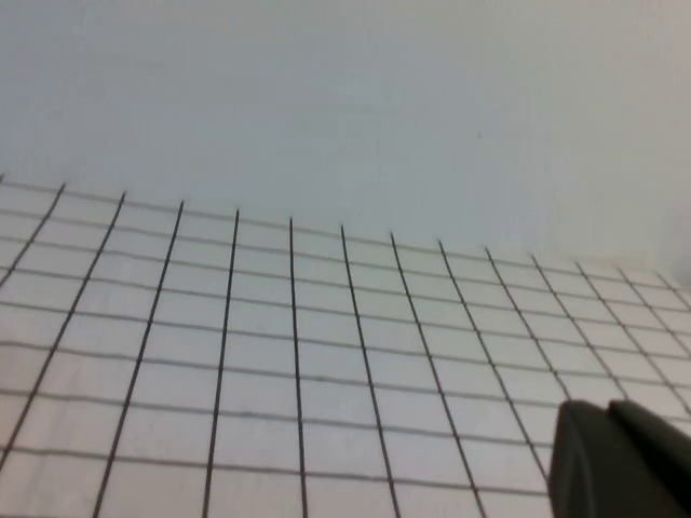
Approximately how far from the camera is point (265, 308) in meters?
0.461

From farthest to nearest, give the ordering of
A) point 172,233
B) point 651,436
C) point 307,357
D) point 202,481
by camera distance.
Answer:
point 172,233, point 307,357, point 202,481, point 651,436

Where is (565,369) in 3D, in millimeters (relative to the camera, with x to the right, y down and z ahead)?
(167, 76, 482)

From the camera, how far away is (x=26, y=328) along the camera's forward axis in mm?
387

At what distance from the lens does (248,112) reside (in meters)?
0.533

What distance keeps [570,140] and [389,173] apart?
0.161 metres

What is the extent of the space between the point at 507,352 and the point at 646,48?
0.278 metres

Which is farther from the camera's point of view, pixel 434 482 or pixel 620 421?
pixel 434 482

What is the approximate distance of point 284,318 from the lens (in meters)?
0.455

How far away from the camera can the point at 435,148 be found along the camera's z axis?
22.28 inches

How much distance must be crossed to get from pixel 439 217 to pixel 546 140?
0.372 ft

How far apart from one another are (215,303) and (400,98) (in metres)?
0.230

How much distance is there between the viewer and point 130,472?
31.8 cm

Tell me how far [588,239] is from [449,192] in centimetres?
15.3

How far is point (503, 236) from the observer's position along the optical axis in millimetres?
624

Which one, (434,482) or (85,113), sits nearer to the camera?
(434,482)

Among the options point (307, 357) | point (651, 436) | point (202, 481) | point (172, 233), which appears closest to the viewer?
point (651, 436)

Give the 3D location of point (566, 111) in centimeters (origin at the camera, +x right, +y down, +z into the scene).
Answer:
(19.5, -13.2, 55.9)

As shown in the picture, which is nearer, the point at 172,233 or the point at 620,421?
the point at 620,421

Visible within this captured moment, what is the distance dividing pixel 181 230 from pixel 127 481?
0.247 meters

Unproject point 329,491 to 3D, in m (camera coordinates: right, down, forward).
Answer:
(-0.004, 0.115, 0.335)

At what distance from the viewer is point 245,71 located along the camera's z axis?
0.514 meters

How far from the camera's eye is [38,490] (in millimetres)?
296
